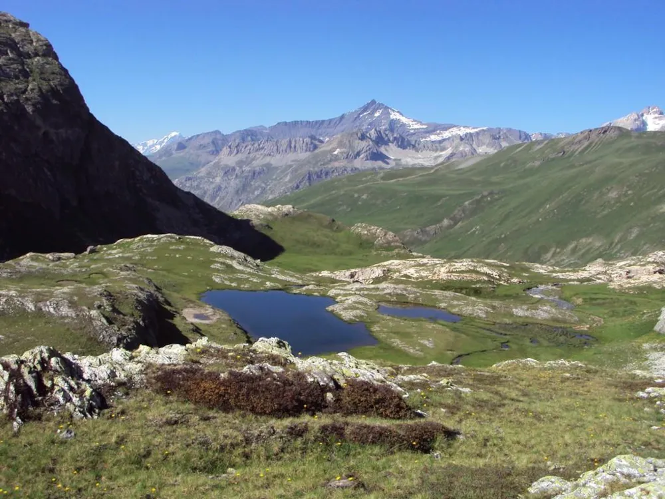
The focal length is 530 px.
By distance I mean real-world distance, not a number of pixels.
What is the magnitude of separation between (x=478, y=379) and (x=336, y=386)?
21286mm

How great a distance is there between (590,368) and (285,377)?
47.8 m

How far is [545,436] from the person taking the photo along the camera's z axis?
34.1 metres

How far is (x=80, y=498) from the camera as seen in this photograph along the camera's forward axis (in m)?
22.8

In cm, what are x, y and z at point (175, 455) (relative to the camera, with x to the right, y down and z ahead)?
(-792, 1041, 2664)

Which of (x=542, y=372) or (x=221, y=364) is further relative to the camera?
(x=542, y=372)

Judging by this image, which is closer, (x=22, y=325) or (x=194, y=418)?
(x=194, y=418)

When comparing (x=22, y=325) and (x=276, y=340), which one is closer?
(x=276, y=340)

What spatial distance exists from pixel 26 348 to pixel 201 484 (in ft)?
164

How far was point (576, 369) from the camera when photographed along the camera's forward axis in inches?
2598

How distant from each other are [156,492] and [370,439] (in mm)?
11999

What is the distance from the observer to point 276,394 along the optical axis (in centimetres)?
3378

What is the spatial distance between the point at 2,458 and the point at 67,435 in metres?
3.14

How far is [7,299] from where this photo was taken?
7531 cm

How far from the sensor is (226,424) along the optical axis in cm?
3023

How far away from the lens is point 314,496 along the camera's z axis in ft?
75.3

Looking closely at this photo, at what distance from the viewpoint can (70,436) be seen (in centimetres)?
2723

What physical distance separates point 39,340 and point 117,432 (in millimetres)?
46507

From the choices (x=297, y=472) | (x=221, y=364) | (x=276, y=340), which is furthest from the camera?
(x=276, y=340)

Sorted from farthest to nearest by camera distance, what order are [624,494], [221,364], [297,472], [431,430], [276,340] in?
[276,340] > [221,364] > [431,430] > [297,472] > [624,494]

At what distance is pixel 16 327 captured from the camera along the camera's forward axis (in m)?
70.1

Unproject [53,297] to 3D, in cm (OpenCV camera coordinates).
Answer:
(-4185, 713, 7900)

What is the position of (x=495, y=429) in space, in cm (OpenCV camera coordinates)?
(1092, 1209, 3538)
